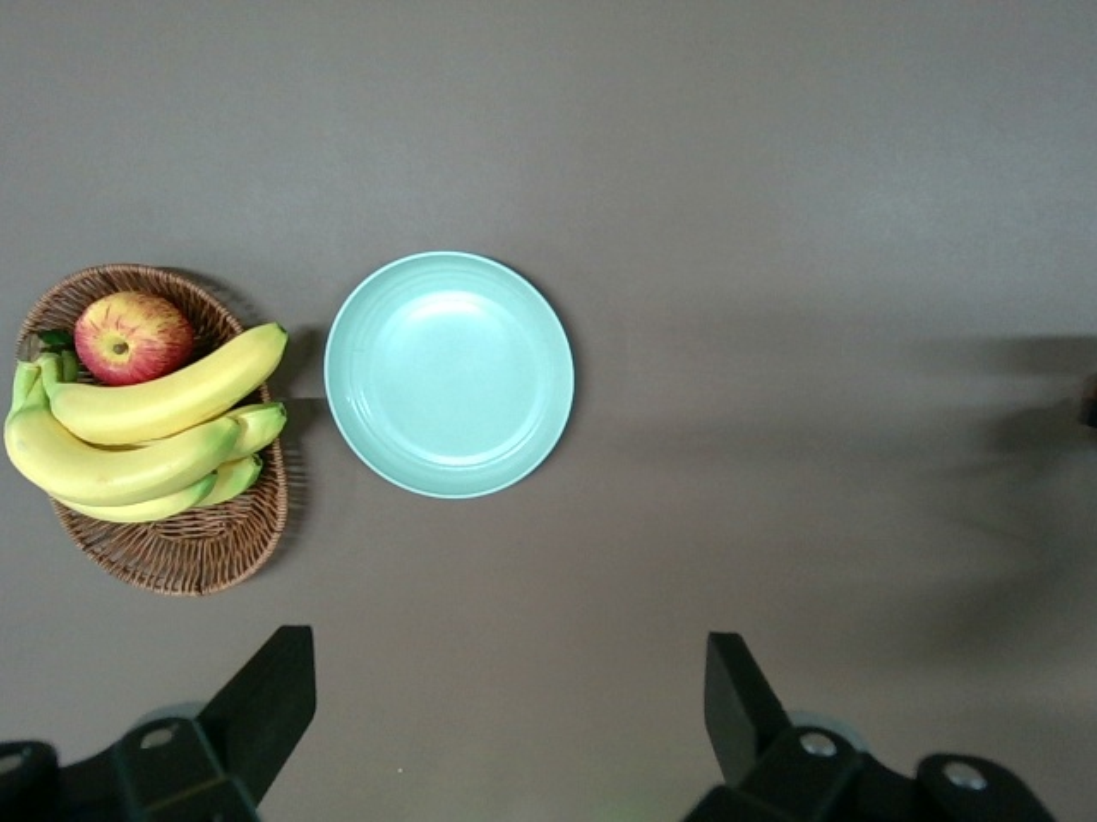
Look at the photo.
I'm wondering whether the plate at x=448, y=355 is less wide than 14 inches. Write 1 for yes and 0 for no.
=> 1
